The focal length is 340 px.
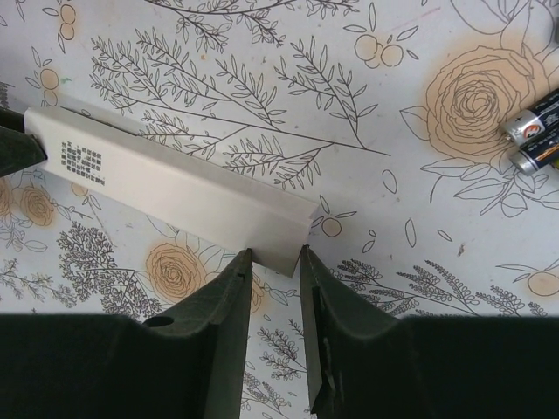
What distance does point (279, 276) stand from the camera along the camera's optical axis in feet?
0.580

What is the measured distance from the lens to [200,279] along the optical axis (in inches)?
7.64

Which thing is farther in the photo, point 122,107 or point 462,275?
point 122,107

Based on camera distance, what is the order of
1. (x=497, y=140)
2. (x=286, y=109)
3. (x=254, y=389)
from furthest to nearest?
1. (x=254, y=389)
2. (x=286, y=109)
3. (x=497, y=140)

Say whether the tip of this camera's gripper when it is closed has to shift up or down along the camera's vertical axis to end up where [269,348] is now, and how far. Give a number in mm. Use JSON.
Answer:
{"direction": "down", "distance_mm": 57}

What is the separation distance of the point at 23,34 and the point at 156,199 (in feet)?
0.410

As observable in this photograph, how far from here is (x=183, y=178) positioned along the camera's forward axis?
149 mm

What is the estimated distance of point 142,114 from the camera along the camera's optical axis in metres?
0.174

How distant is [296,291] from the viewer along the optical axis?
17.6 cm

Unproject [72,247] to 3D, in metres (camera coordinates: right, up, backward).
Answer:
(-0.135, -0.022, -0.220)

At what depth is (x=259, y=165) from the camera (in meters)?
0.162

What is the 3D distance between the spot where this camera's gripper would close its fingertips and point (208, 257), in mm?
54

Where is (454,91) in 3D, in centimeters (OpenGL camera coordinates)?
(6.6, 4.6, -12.9)

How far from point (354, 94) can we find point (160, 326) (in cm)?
11.5

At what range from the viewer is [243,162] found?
0.541ft

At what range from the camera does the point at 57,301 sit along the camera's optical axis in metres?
0.242

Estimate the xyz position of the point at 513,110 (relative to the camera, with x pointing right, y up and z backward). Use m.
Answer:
(0.086, 0.038, -0.124)

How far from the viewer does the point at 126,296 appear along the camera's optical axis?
8.55 inches

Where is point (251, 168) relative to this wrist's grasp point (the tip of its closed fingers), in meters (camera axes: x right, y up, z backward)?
(-0.012, 0.041, -0.015)

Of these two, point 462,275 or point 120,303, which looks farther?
point 120,303

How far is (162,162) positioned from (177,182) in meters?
0.011

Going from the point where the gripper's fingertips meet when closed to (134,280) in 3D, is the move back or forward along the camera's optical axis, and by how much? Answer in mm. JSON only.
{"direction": "forward", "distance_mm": 62}

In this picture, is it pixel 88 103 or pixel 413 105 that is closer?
pixel 413 105

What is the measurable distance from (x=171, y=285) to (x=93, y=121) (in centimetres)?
9.9

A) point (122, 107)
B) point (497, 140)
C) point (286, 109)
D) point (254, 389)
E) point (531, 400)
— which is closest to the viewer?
point (531, 400)

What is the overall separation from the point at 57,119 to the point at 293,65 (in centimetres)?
11.6

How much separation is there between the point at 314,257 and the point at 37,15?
0.621 ft
